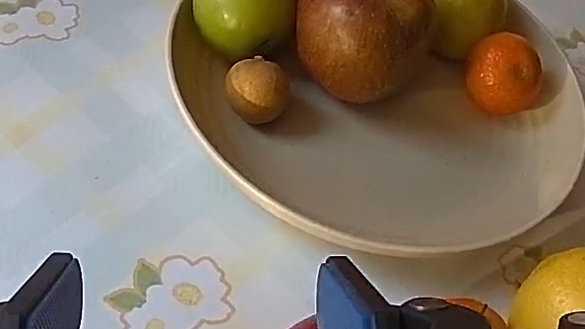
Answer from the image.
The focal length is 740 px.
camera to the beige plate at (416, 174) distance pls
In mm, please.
approximately 303 mm
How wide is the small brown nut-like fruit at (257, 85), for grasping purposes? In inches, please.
approximately 1.0 in
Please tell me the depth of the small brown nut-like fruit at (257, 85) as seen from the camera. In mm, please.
approximately 300 mm
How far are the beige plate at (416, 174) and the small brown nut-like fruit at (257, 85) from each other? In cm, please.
approximately 7.8 cm
